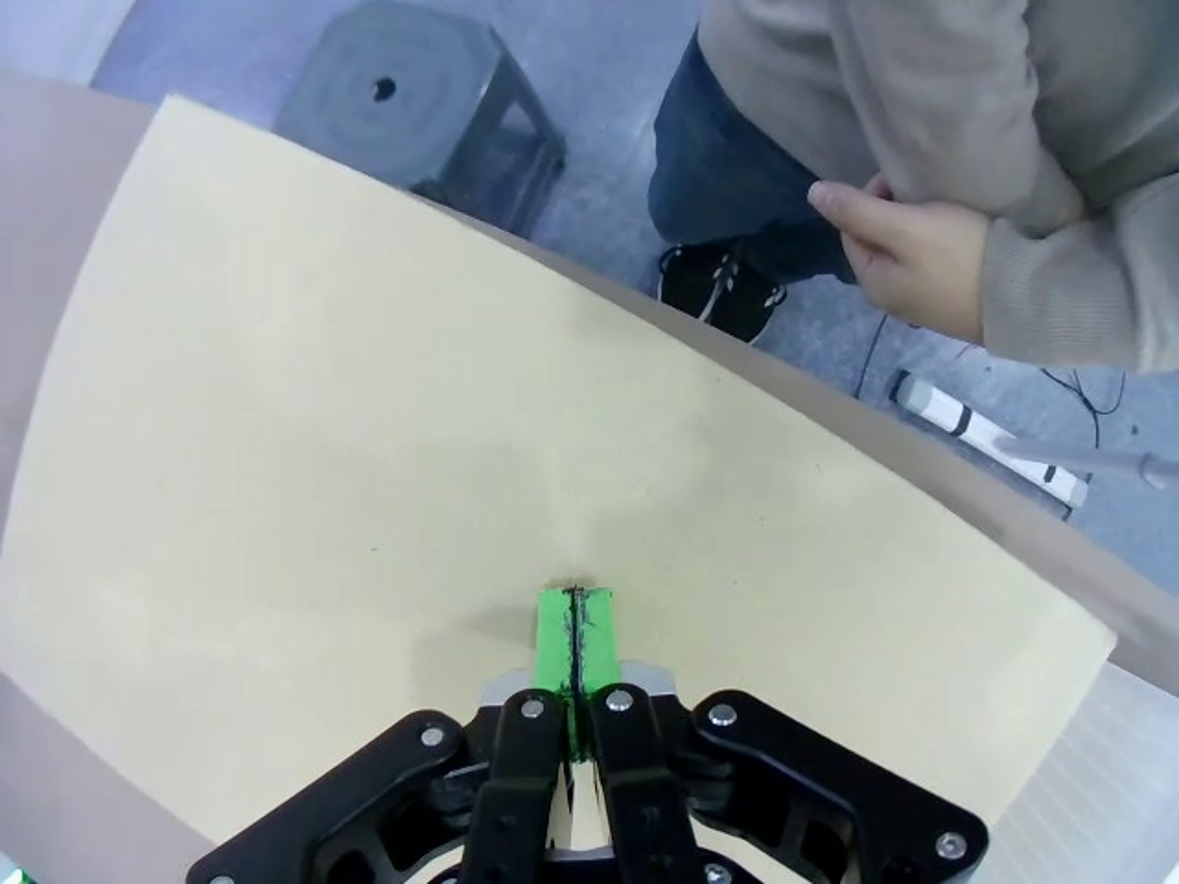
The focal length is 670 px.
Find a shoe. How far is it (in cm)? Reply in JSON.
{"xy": [706, 280], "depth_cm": 97.0}
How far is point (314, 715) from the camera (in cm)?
16.4
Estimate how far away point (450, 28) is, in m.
0.73
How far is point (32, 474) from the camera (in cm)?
15.7
